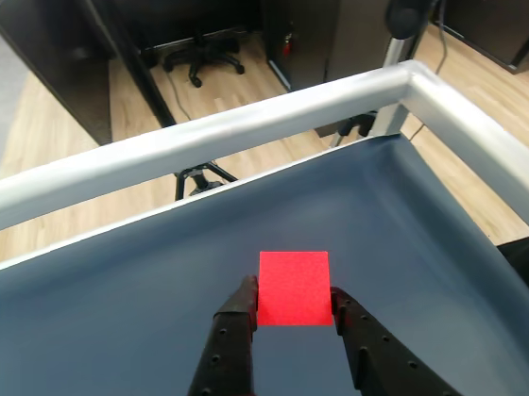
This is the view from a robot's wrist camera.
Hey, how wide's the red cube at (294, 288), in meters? 0.038
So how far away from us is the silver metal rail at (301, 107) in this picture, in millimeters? 224
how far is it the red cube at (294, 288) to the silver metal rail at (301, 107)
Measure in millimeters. 177
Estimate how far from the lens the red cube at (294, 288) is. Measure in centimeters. 12.4
